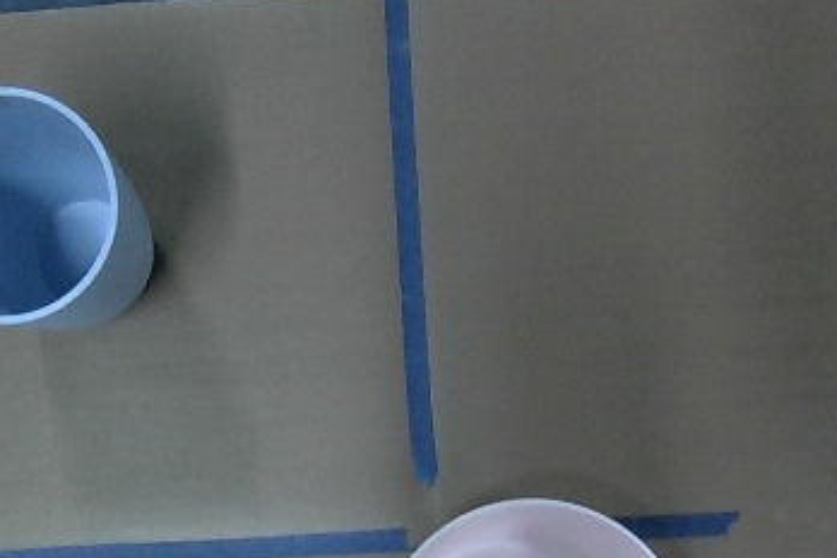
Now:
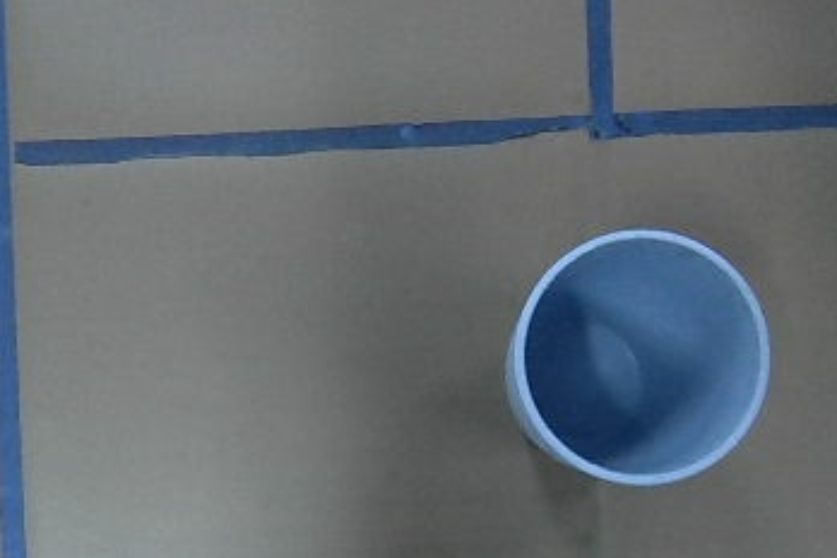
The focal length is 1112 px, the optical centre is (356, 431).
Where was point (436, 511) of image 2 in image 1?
[829, 310]
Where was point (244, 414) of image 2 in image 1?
[638, 220]
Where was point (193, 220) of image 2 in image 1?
[585, 30]
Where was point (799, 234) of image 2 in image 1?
out of view
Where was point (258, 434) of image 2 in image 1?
[652, 238]
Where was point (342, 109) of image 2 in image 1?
out of view
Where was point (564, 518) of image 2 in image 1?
out of view
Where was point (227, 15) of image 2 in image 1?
out of view
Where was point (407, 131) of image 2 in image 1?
out of view
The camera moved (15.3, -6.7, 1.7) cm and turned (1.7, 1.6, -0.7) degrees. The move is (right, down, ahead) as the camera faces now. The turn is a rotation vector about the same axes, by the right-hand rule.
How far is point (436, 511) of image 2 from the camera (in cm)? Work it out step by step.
In image 1: (829, 310)
Lens distortion: small
Corrected for the turn = (829, 310) rotated by (-1.7, -1.6, 0.7) degrees = (793, 350)
Disparity in x = 793 - 436 = 357 px
Pixels from centre = 793 - 356 = 437 px
Depth = (focal length * move right - pixels from centre * move ahead) / disparity = (1112 * 15.3 - 437 * 1.7) / 357 = (17013.6 - 742.9) / 357 = 16270.7 / 357 = 45.6 cm
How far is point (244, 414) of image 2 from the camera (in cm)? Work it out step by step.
In image 1: (638, 220)
Lens distortion: small
Corrected for the turn = (638, 220) rotated by (-1.7, -1.6, 0.7) degrees = (606, 259)
Disparity in x = 606 - 244 = 362 px
Pixels from centre = 606 - 356 = 250 px
Depth = (focal length * move right - pixels from centre * move ahead) / disparity = (1112 * 15.3 - 250 * 1.7) / 362 = (17013.6 - 425) / 362 = 16588.6 / 362 = 45.8 cm
